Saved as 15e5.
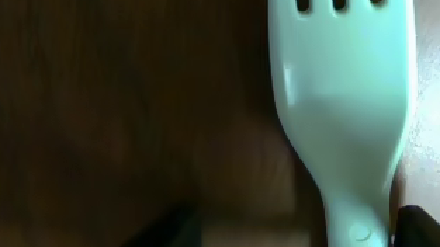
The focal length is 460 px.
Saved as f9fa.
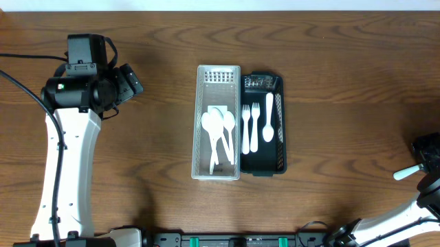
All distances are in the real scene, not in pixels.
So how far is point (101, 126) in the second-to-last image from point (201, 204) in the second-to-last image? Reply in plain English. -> approx 2.6 centimeters
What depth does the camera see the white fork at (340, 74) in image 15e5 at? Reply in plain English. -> It's roughly 7.6 centimeters from the lens.
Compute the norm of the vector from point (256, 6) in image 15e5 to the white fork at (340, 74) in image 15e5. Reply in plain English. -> It comes to 1.9 centimeters.
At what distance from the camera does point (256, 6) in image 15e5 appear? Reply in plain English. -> Roughly 7.9 centimeters.
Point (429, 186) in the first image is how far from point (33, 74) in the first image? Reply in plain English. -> About 8.1 centimeters apart.
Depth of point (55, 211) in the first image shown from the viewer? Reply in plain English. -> About 10.3 centimeters.
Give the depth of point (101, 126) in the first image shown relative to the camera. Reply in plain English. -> Its depth is about 9.3 centimeters.
